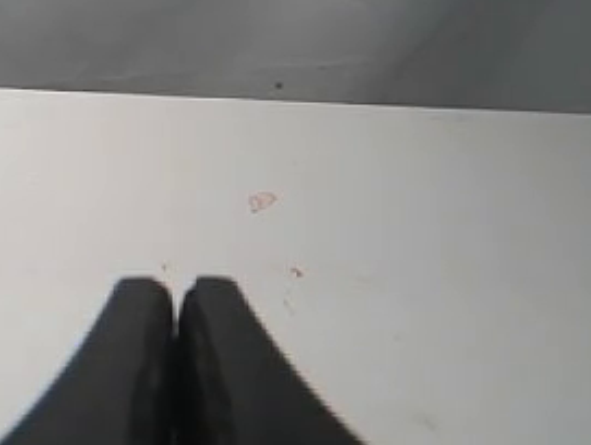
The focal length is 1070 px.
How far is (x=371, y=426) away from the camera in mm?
438

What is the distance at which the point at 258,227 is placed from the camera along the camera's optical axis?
55.6 cm

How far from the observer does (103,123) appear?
644mm

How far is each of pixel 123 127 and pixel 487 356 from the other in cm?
26.6

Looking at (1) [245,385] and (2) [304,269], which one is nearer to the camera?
(1) [245,385]

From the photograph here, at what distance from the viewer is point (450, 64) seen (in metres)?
0.98

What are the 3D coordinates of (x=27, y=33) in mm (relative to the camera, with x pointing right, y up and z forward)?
(-238, 167, 930)

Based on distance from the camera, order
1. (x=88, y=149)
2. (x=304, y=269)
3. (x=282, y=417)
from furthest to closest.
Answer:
1. (x=88, y=149)
2. (x=304, y=269)
3. (x=282, y=417)

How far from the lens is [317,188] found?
1.963 ft

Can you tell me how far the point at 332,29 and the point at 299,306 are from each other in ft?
1.64

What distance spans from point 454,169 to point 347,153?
6.1 centimetres

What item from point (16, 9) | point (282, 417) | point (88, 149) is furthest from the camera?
point (16, 9)

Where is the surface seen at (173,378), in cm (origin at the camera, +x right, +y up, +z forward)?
(-1.1, -1.4, 10.0)

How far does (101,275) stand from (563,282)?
22.2 centimetres

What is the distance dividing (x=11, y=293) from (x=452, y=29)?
58.6cm

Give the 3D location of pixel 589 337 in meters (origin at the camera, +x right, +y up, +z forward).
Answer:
(0.128, -0.049, 0.507)

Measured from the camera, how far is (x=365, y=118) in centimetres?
68.5

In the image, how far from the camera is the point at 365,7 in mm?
947

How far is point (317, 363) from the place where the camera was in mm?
468

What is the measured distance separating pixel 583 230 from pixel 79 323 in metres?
0.27

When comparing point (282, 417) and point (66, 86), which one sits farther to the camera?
point (66, 86)

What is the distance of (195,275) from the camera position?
0.51m
